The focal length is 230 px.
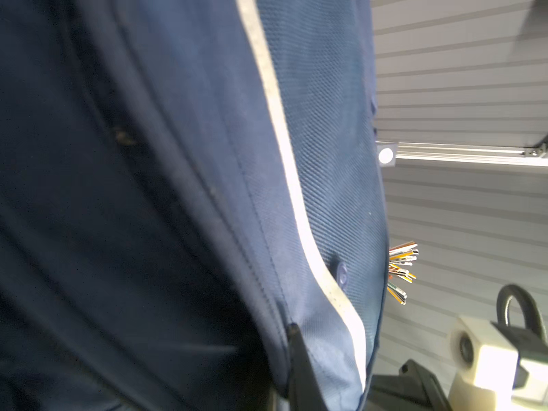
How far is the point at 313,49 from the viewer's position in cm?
8.6

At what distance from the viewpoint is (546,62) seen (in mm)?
414

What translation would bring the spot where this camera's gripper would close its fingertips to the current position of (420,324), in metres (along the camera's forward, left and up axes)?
(0.556, -0.417, -0.268)

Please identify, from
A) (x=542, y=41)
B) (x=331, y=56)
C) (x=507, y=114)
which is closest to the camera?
(x=331, y=56)

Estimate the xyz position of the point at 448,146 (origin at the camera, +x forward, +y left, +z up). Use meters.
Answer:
(0.712, -0.548, 0.174)

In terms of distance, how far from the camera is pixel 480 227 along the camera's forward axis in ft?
2.114

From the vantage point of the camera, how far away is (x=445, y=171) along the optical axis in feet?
2.372

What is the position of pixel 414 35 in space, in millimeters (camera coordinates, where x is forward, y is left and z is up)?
(451, -280, 317)

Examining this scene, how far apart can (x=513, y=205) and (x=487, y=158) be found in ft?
0.458

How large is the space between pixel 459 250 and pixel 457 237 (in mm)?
33

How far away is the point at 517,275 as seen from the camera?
581 mm

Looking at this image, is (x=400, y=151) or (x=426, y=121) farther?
(x=400, y=151)

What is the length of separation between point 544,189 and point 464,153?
200 mm

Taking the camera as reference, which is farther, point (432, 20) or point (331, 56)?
point (432, 20)

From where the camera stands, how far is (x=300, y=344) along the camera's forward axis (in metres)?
0.079

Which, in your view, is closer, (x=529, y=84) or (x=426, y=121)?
(x=529, y=84)

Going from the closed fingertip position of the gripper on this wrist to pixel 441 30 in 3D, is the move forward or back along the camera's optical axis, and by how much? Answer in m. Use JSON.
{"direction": "forward", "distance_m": 0.331}

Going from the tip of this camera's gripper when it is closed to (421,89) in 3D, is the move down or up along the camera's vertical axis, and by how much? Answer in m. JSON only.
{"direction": "up", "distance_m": 0.319}

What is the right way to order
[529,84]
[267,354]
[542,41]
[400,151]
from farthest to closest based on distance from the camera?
[400,151]
[529,84]
[542,41]
[267,354]

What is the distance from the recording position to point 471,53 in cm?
44.4

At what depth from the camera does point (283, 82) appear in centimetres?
7.3

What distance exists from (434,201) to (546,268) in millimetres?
283

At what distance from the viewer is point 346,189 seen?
0.406 feet

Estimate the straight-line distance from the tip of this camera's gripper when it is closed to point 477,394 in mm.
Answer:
162

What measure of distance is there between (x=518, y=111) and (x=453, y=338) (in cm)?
63.9

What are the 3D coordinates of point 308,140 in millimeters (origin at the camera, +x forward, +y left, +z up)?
(89, -14, 24)

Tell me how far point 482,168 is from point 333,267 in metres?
0.829
